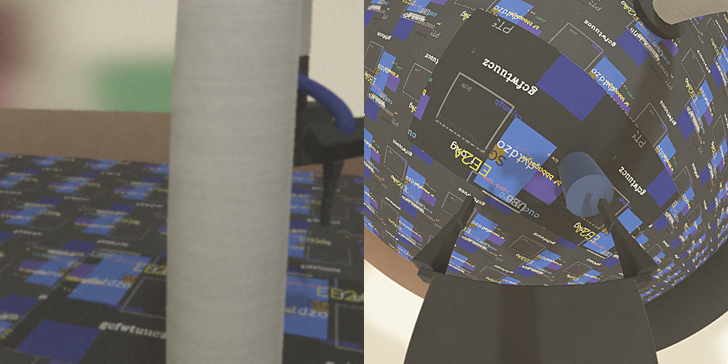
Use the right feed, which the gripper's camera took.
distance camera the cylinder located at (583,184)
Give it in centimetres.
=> 16.6
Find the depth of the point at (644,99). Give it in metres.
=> 0.188
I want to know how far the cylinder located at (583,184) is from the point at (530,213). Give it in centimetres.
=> 13.2
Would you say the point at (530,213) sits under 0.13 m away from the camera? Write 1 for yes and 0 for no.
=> 0
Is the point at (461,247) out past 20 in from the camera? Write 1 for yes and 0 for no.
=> 0
